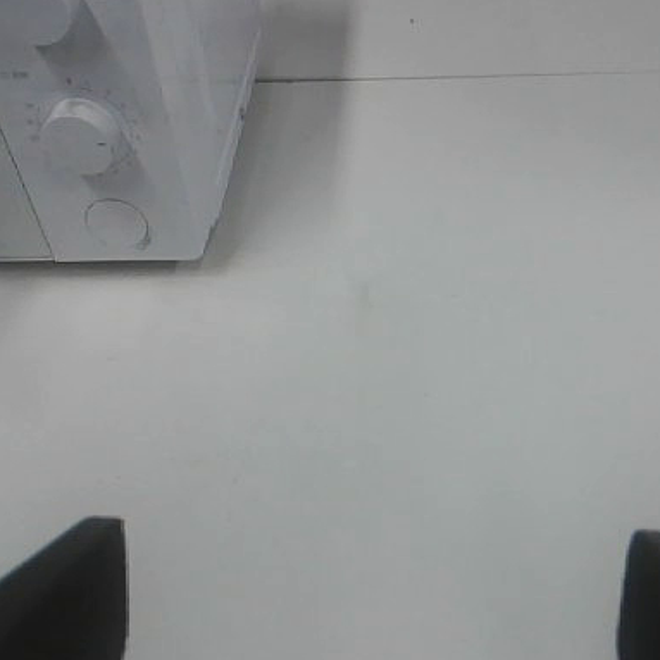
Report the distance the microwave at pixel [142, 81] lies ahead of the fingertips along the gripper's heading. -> Approximately 36.7 centimeters.
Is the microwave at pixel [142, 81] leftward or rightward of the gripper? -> Left, as far as I can tell.
